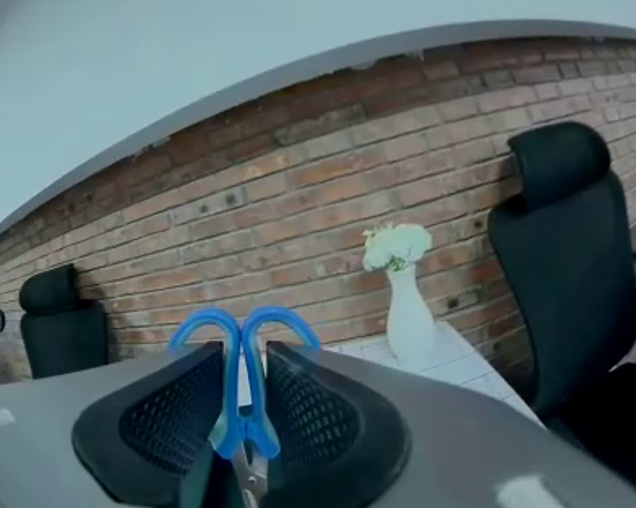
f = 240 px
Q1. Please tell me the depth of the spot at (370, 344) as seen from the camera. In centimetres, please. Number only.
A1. 62.1

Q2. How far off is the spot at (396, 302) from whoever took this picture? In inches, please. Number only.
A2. 20.6

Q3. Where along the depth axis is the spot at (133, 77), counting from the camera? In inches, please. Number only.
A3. 15.8

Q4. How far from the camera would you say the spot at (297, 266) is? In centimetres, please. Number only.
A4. 61.8

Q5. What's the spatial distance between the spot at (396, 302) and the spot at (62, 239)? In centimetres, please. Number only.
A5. 114.2

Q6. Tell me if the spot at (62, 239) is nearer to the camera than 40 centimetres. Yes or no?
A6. no

